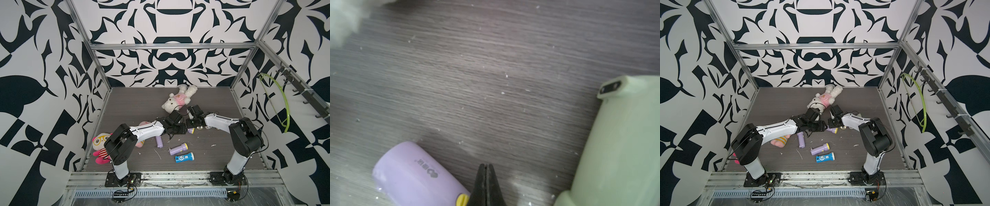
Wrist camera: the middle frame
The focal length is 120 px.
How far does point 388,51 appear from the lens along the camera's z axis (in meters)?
0.115

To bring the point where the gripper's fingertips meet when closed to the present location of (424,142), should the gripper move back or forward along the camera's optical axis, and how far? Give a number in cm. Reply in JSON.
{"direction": "forward", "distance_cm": 2.0}

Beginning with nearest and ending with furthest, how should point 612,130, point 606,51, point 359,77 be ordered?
point 612,130 < point 606,51 < point 359,77

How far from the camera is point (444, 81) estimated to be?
109mm

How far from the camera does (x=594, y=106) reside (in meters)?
0.092

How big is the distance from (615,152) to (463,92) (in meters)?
0.109

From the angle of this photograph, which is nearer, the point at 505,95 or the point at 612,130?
the point at 612,130

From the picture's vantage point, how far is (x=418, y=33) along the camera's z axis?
0.359ft

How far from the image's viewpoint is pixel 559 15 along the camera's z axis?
0.304ft

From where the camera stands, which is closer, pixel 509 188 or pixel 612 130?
pixel 612 130

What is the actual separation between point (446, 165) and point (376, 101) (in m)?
0.096

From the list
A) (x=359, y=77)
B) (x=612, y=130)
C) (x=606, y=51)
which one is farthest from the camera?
(x=359, y=77)

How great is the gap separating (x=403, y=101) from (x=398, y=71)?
2.9cm

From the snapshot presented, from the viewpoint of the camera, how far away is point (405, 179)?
0.292 ft

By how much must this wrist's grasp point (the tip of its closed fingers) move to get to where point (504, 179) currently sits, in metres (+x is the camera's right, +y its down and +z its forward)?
(0.014, 0.014, 0.010)

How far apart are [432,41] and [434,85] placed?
0.125 ft

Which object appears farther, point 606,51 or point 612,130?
point 606,51

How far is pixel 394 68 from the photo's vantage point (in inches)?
4.53

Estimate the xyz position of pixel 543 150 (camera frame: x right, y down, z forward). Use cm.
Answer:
(4.7, 3.7, 9.9)

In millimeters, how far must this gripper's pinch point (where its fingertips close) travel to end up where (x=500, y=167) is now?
15

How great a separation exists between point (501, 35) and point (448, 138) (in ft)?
0.331

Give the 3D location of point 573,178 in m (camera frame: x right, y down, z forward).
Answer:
(0.071, 0.059, 0.097)

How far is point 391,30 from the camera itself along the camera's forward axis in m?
0.113

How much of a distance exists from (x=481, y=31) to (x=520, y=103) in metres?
0.068

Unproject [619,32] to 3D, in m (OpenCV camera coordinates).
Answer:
(0.099, -0.050, 0.087)

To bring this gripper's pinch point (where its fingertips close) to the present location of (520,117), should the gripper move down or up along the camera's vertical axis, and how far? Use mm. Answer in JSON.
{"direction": "up", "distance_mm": 39}

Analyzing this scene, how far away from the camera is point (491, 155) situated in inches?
4.16
